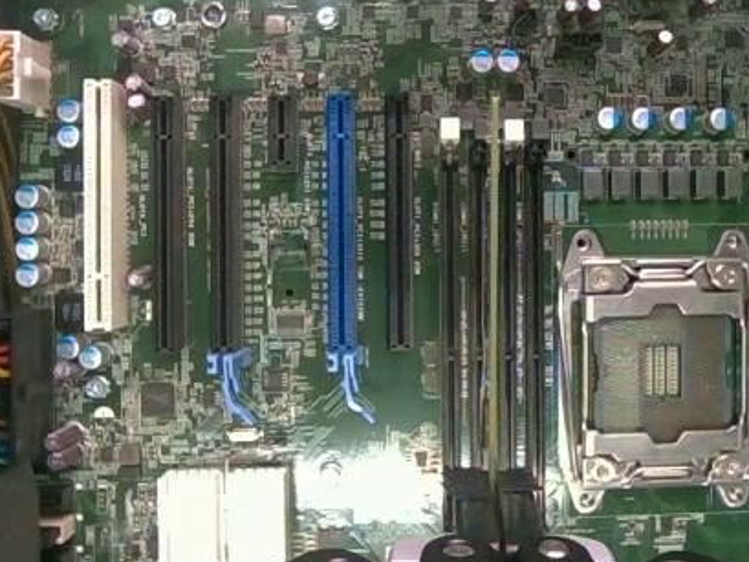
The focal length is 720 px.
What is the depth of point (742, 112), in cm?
27.1
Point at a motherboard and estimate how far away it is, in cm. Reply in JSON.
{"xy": [370, 238], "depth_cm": 26.4}
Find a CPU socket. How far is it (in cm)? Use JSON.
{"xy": [667, 403], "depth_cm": 26.6}
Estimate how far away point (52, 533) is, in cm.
25.0
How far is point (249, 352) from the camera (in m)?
0.26
